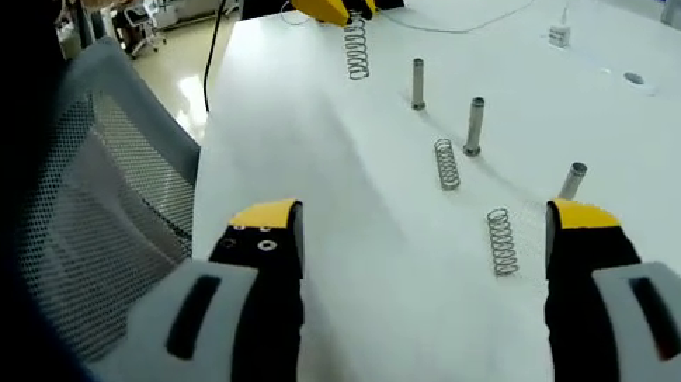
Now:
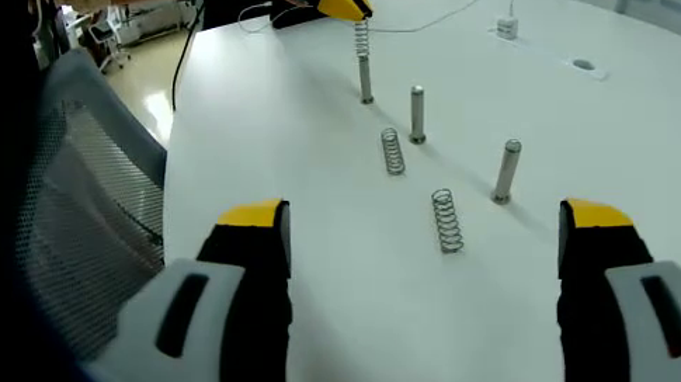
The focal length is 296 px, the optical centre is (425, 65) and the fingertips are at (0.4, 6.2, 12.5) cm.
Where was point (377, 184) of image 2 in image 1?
[427, 198]
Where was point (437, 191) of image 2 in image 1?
[494, 211]
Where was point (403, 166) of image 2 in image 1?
[457, 180]
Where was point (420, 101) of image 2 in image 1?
[479, 111]
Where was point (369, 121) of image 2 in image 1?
[420, 128]
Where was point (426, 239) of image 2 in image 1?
[479, 260]
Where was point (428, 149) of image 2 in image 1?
[482, 163]
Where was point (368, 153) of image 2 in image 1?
[419, 163]
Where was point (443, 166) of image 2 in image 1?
[498, 182]
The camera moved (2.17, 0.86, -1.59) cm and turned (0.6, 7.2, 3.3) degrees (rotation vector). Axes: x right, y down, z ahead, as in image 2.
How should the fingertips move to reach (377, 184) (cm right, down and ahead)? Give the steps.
In image 1: (427, 198)
Lens distortion: too large to triangulate
Depth by eye ≈ 23.1 cm
Right of the camera ≈ -4.1 cm
Down from the camera ≈ 9.9 cm
From the fingertips = (right, down, depth) - fingertips = (-4.1, 9.9, 23.1) - (0.4, 6.2, 12.5) = (-4.5, 3.7, 10.6) cm
Is that point where the fingertips would close? no
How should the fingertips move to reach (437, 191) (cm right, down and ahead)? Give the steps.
In image 1: (494, 211)
Lens distortion: too large to triangulate
Depth by eye ≈ 21.0 cm
Right of the camera ≈ 0.9 cm
Down from the camera ≈ 9.5 cm
From the fingertips = (right, down, depth) - fingertips = (0.9, 9.5, 21.0) - (0.4, 6.2, 12.5) = (0.5, 3.3, 8.5) cm
Is that point where the fingertips would close? no
